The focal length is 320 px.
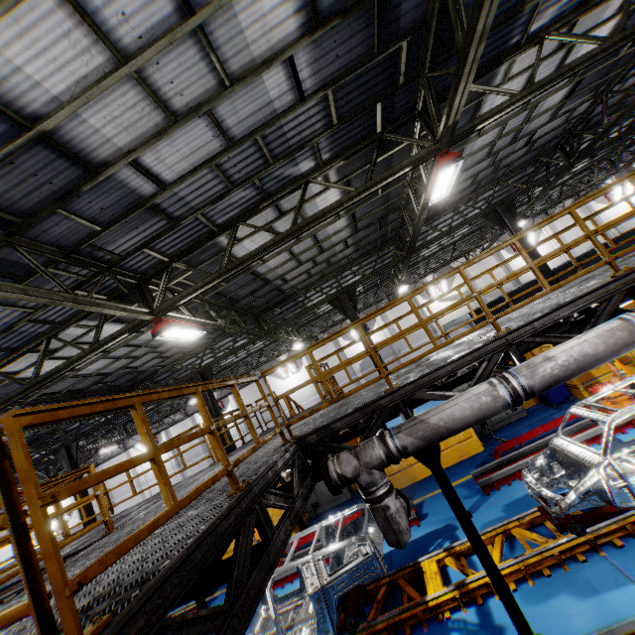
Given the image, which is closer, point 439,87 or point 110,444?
point 439,87

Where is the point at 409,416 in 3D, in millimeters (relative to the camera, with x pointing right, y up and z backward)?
(1532, -1648, -5301)

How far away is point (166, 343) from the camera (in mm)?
12805

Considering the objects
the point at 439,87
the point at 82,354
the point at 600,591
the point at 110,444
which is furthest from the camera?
the point at 110,444

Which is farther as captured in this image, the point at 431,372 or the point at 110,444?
the point at 110,444

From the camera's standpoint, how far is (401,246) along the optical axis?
1496cm

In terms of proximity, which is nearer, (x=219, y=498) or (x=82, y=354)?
(x=219, y=498)

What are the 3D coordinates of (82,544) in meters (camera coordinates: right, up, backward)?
(-4.86, -4.69, -6.57)

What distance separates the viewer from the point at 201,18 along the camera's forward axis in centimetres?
365

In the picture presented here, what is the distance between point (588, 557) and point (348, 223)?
387 inches

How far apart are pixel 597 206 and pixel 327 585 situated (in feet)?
113

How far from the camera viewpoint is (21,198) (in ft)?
15.2

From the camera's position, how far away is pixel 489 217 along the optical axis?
45.0 feet

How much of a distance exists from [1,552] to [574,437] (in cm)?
3545

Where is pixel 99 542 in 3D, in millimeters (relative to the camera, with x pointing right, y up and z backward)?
(-3759, -3879, -5480)

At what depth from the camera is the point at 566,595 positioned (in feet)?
17.0

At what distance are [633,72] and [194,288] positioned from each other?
51.7 feet

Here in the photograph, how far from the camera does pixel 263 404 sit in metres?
5.44

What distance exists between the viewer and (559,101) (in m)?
10.0

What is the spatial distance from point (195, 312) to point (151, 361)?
15.1 ft

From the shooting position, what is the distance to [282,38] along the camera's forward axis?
434 cm

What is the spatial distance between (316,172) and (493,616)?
9164mm

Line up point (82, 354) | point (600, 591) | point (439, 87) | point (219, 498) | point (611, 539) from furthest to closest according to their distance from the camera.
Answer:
point (82, 354) > point (439, 87) > point (611, 539) > point (600, 591) > point (219, 498)
